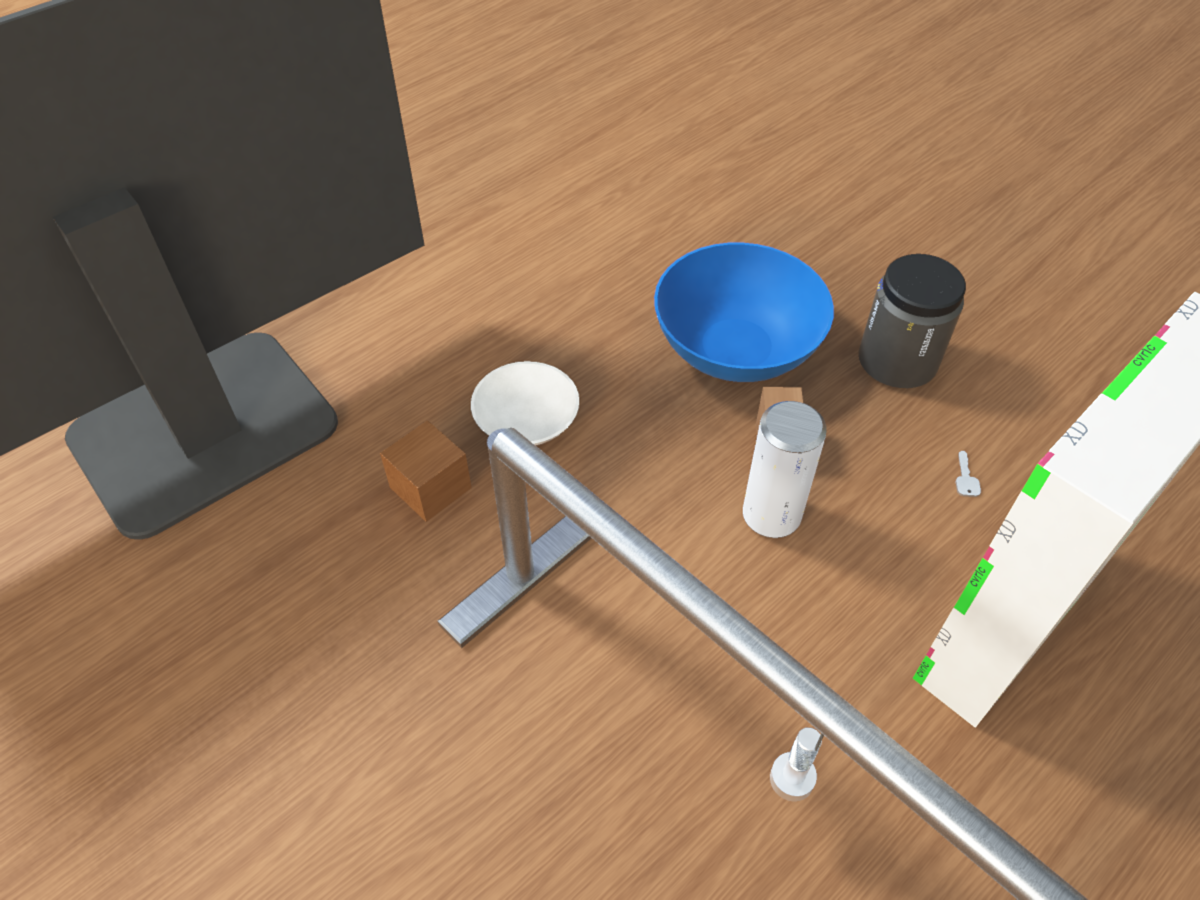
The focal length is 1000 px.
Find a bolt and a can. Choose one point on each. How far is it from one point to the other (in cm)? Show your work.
Bolt: pixel (796, 767), depth ≈ 66.2 cm
Can: pixel (783, 468), depth ≈ 80.9 cm
Offset across the image ≈ 19.6 cm
Depth offset = 80.9 - 66.2 = 14.7 cm
Total distance = sqrt(offset across the image^2 + depth offset^2) = sqrt(19.6^2 + 14.7^2) = 24.5 cm
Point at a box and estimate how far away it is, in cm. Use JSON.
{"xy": [1071, 519], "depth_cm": 58.6}
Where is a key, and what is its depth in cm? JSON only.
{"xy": [966, 480], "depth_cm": 93.0}
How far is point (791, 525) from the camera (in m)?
0.880
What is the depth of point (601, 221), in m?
1.157
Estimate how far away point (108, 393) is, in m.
0.865
